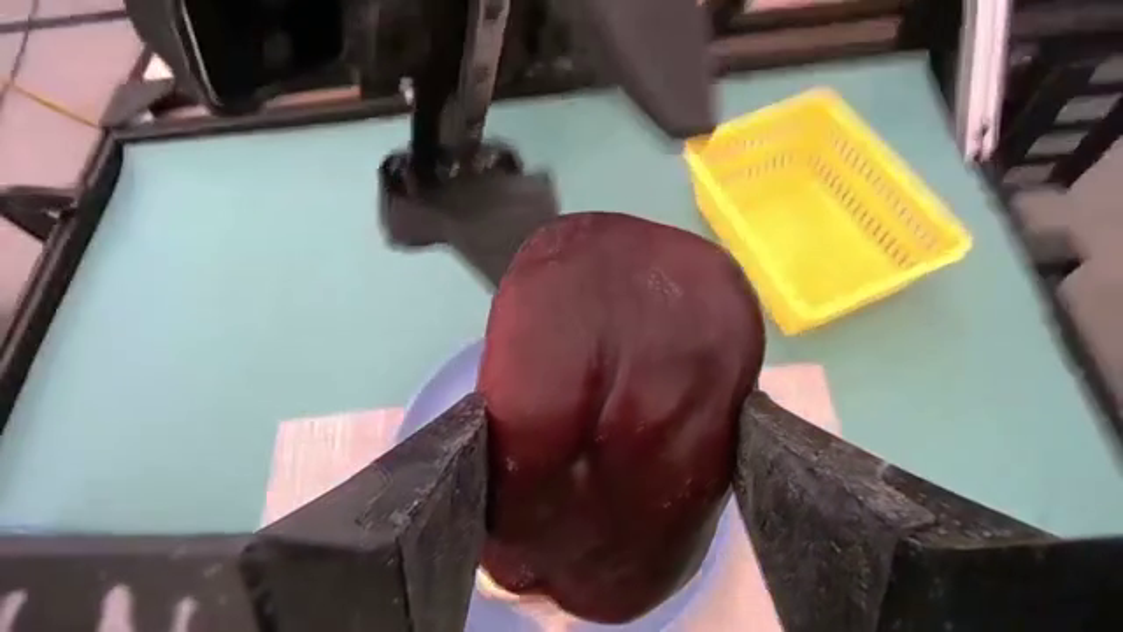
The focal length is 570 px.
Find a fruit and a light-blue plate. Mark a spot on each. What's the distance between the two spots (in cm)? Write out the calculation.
Fruit: pixel (625, 341), depth ≈ 8.9 cm
Light-blue plate: pixel (430, 395), depth ≈ 34.7 cm
Offset across the image ≈ 10.1 cm
Depth offset = 34.7 − 8.9 = 25.8 cm
Total distance = √(offset across the image² + depth offset²) = √(10.1² + 25.8²) = 27.7 cm
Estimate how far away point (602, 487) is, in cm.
9.3
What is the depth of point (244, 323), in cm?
42.6
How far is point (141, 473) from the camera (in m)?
0.38
